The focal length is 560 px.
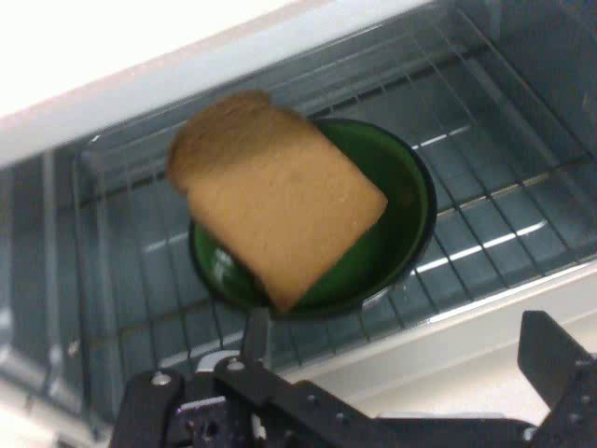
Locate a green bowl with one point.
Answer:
(396, 220)

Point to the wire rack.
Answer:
(486, 233)

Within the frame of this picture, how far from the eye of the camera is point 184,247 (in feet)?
1.528
